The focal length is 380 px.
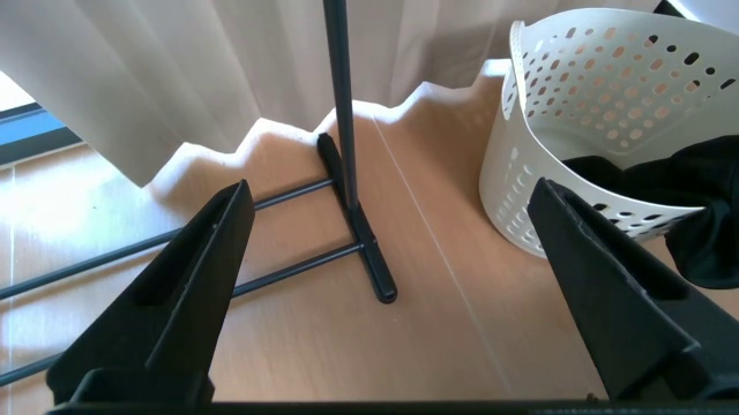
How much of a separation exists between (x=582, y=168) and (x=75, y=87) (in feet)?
3.103

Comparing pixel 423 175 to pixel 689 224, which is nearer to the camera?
pixel 689 224

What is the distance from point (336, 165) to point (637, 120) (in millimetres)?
617

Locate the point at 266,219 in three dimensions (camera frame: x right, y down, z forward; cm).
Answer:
(-21.0, 2.8, 80.0)

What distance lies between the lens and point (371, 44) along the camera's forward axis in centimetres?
74.5

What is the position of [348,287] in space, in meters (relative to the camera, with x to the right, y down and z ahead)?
(-0.034, 0.158, 0.733)

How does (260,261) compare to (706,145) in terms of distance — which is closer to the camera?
(706,145)

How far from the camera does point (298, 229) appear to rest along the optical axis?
2.585 ft

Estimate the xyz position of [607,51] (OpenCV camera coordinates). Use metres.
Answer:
(0.443, -0.283, 0.681)

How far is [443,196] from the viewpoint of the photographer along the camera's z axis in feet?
2.703

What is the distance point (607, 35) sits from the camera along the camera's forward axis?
2.152ft

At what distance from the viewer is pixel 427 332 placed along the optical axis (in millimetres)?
694

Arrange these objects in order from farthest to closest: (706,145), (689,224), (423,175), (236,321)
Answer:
1. (423,175)
2. (236,321)
3. (706,145)
4. (689,224)

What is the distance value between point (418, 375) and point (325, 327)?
0.614 feet

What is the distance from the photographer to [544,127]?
0.839 metres

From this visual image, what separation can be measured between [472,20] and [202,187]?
678mm

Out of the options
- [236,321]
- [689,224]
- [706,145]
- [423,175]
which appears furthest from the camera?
[423,175]

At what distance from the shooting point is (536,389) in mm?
648

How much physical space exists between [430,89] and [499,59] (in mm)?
177

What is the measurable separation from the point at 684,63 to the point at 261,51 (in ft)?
2.411

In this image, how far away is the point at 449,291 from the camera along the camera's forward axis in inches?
28.71

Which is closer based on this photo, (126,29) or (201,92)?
(126,29)

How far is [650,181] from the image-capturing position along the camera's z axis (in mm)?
570
